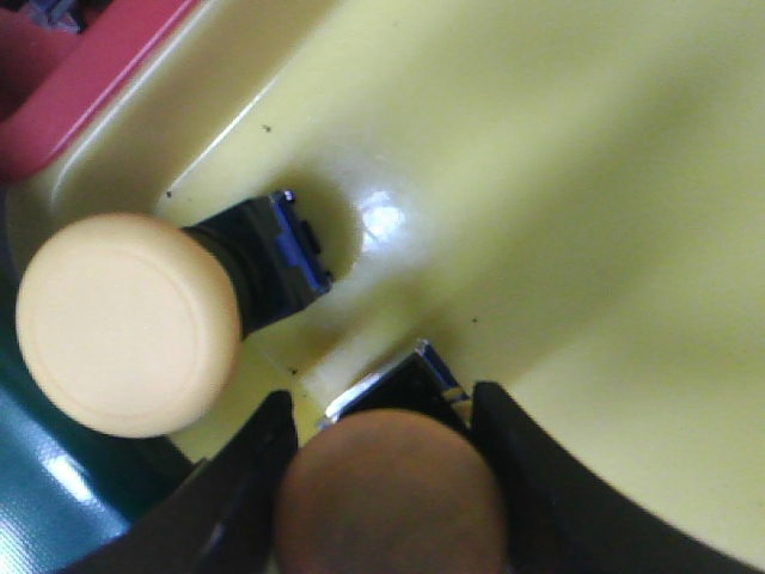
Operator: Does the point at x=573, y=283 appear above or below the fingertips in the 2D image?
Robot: above
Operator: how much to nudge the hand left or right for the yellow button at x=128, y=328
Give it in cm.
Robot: left: 4.4 centimetres
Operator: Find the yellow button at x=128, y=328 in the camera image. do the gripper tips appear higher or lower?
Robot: lower
